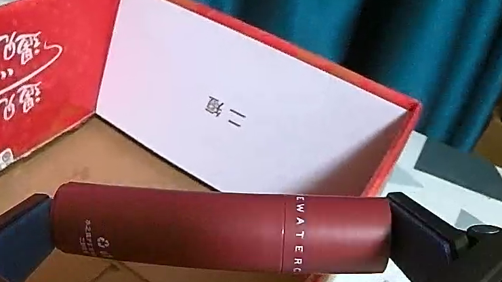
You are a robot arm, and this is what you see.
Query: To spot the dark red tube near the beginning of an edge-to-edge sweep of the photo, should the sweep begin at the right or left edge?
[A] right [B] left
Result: B
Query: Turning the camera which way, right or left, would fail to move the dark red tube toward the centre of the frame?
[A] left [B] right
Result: B
